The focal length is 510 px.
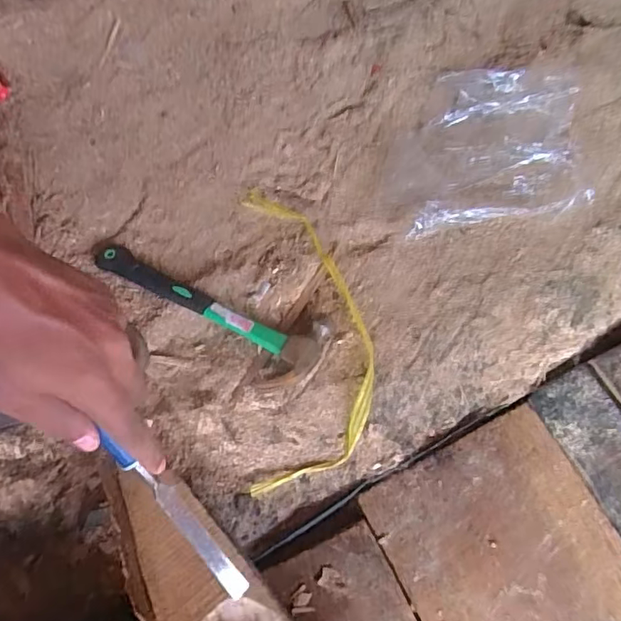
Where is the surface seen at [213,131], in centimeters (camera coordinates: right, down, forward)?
(-12.0, -22.2, 63.2)

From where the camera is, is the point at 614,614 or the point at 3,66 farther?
the point at 3,66

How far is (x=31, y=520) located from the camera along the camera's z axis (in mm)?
471

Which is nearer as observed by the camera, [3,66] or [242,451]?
[242,451]

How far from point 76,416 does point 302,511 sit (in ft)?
0.80

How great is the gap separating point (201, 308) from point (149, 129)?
26.3cm

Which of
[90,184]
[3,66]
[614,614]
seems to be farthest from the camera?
[3,66]

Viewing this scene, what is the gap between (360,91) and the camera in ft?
2.12

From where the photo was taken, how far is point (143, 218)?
58.1cm

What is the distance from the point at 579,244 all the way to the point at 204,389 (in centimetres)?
41.7

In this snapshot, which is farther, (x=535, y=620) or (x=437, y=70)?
(x=437, y=70)

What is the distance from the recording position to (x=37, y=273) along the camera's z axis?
0.888 feet

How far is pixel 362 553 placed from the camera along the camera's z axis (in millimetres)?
435

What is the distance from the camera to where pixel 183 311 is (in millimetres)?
541

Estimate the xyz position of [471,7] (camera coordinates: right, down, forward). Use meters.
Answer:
(0.217, -0.409, 0.689)

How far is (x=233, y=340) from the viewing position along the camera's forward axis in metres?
0.52

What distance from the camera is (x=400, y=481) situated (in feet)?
1.51

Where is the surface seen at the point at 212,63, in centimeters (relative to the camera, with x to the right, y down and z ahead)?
(-13.1, -33.0, 68.1)

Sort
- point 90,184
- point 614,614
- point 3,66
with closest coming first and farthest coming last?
point 614,614 → point 90,184 → point 3,66

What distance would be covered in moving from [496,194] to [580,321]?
0.550ft

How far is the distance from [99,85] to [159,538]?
21.59 inches

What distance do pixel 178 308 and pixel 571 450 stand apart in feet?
1.34

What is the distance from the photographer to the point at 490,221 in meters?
0.56
